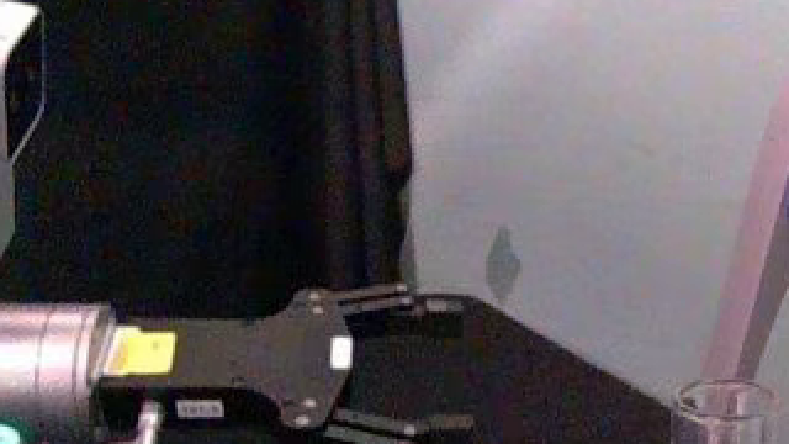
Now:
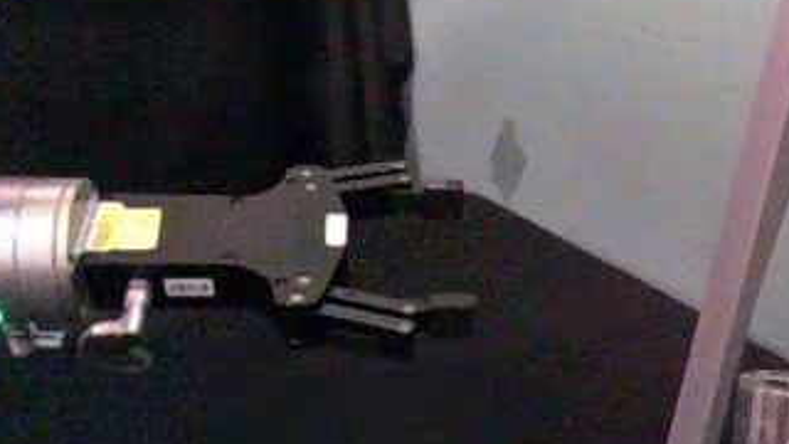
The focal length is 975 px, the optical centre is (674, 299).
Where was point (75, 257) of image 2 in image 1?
[93, 381]
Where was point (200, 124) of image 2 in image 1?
[204, 228]
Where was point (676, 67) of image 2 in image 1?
[667, 186]
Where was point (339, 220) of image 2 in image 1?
[344, 343]
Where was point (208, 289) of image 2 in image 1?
[217, 411]
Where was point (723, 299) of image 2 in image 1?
hidden
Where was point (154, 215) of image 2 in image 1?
[168, 339]
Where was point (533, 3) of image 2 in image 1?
[530, 120]
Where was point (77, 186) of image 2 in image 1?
[98, 312]
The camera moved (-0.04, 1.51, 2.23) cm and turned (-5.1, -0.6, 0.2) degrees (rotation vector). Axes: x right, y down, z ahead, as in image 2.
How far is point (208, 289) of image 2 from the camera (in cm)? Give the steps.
Same point in image 1: (217, 411)
Lens distortion: small
Corrected for the turn = (217, 411) rotated by (5.1, 0.6, -0.2) degrees = (232, 325)
Disparity in y = 325 − 289 = 36 px
Pixels from centre = 325 − 299 = 26 px
Depth = (focal length × move down − pixels from centre × move ahead) / disparity = (975 × 1.51 − 26 × 2.23) / 36 = (1472.25 − 57.98) / 36 = 1414.27 / 36 = 39.3 cm
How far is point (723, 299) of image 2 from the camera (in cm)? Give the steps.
Same point in image 1: hidden, so can't triangulate
Depth ≈ 41.2 cm
